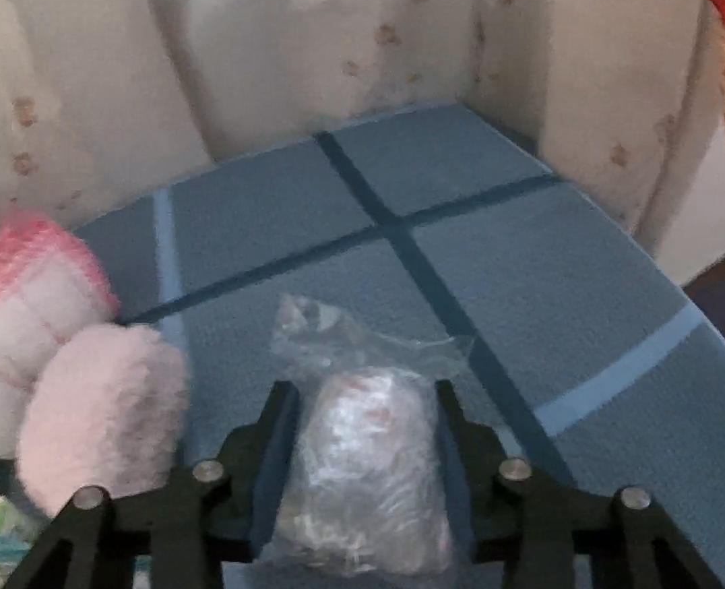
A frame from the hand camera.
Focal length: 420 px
- Compute the depth difference, the surface at (x=239, y=64) minus the surface at (x=88, y=316). I need it in centimeters.
- 6.1 cm
- Need depth of the surface at (x=491, y=360) from the camera. I need it in centimeters.
- 14.0 cm
- What is the depth value of the surface at (x=438, y=97), in centimeters?
- 26.0 cm
- Give me the depth of the surface at (x=505, y=118). I need it in centimeters.
- 29.4 cm
- Find out if the surface at (x=591, y=116) is farther than 40 cm from the camera
- no
- Q: distance between the surface at (x=141, y=519) and the surface at (x=88, y=316), in centimeters?
- 10.4 cm
- Compute the depth of the surface at (x=141, y=519) in camera coordinates. I need it in centimeters.
- 6.5 cm
